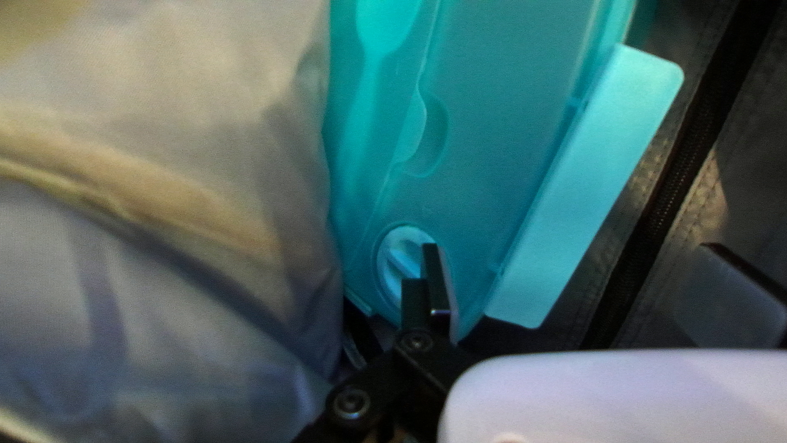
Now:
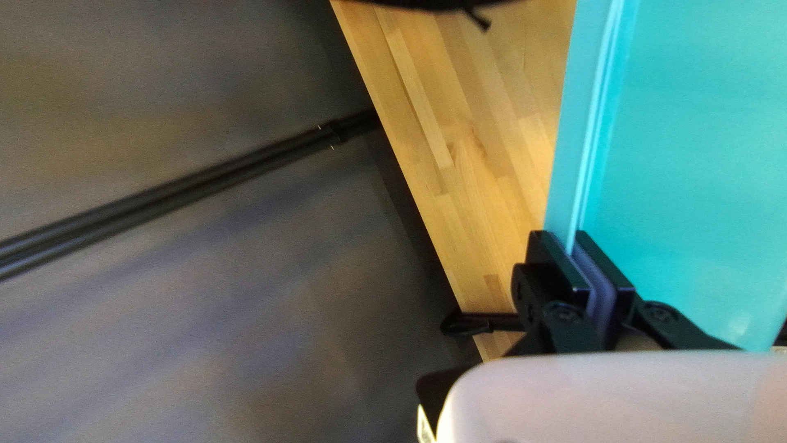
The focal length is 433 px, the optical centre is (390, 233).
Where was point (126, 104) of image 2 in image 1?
out of view
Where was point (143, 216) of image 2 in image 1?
out of view
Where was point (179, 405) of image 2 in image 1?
out of view
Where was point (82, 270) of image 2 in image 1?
out of view
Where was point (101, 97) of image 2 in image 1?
out of view
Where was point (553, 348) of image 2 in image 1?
on the gripper
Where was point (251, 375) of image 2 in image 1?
out of view
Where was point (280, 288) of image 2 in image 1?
out of view
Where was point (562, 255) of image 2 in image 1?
on the gripper
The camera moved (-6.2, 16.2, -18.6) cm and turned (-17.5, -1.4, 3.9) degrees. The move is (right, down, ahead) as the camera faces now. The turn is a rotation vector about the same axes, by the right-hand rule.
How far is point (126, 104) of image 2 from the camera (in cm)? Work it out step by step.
In image 1: out of view, so can't triangulate
Depth by eye ≈ 61.2 cm
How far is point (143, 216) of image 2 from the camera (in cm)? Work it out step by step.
In image 1: out of view, so can't triangulate
Depth by eye ≈ 59.2 cm
